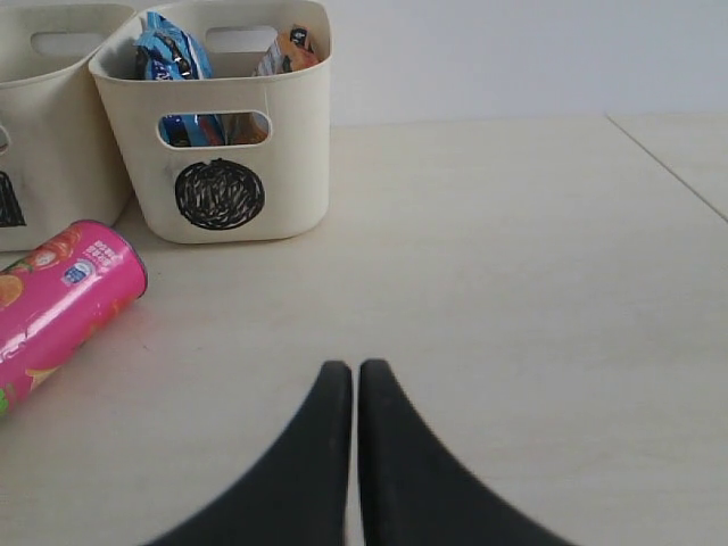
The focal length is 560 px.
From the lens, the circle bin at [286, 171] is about 0.433 m away.
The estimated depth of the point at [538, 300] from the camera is 0.409 m.
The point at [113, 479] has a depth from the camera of 0.297 m.
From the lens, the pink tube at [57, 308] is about 0.333 m away.
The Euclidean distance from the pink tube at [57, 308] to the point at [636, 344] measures 0.363 m.
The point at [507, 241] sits 0.472 m from the camera.
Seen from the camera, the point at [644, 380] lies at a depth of 0.347 m.
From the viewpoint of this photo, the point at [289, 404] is 0.335 m away.
